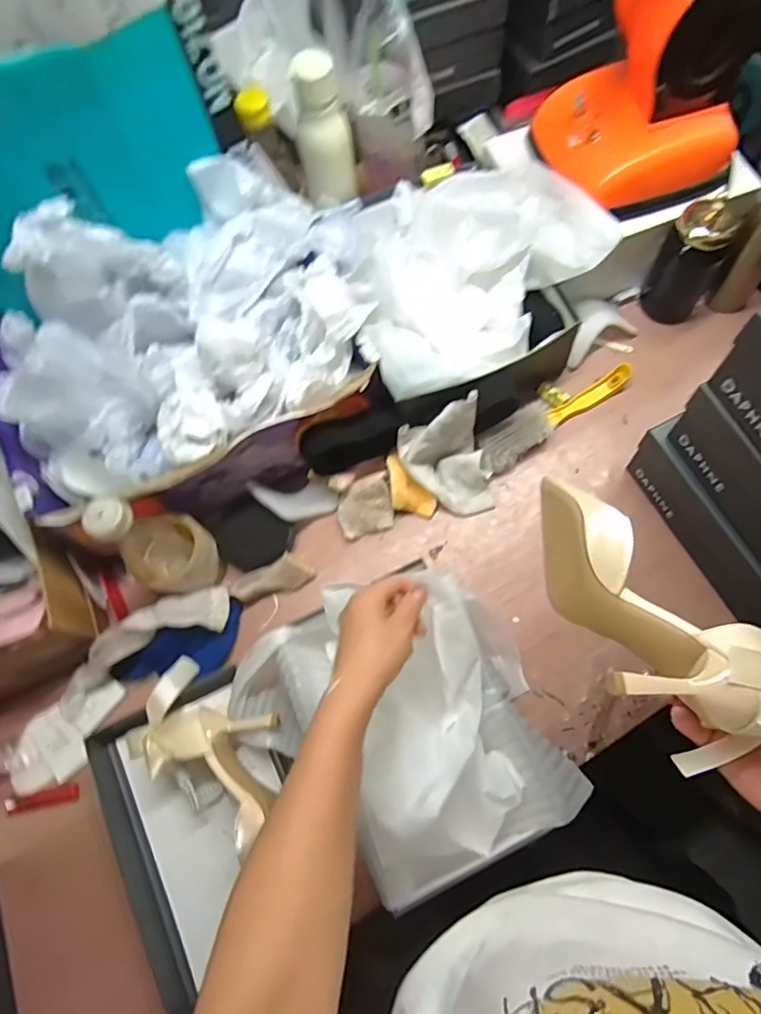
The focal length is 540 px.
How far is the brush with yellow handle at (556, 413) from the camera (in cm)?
71.6
